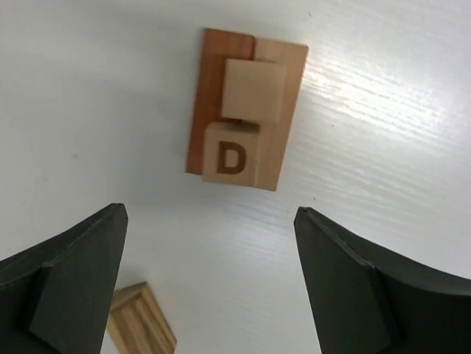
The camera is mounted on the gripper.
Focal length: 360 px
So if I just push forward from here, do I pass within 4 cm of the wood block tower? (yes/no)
yes
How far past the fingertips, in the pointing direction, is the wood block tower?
Along the gripper's pointing direction, the wood block tower lies ahead of the fingertips by 5.8 cm.
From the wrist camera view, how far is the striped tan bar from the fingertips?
Distance from the claw tips to the striped tan bar is estimated at 14.6 cm.
